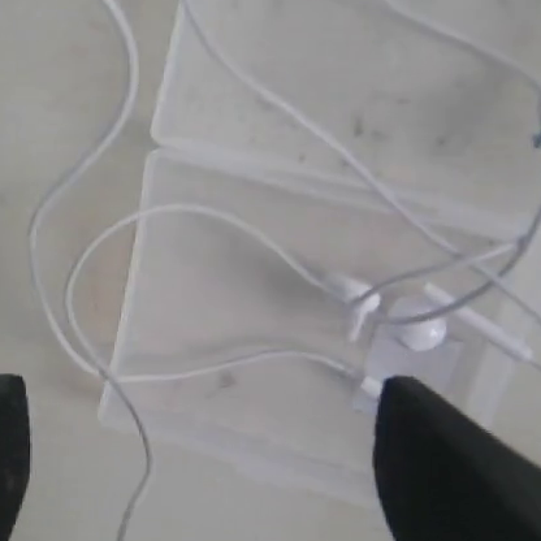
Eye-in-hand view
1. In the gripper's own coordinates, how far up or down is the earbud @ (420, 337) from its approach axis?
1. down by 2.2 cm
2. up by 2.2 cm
1.
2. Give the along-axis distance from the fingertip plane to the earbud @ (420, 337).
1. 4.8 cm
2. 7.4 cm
2.
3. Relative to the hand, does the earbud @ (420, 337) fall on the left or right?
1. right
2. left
1.
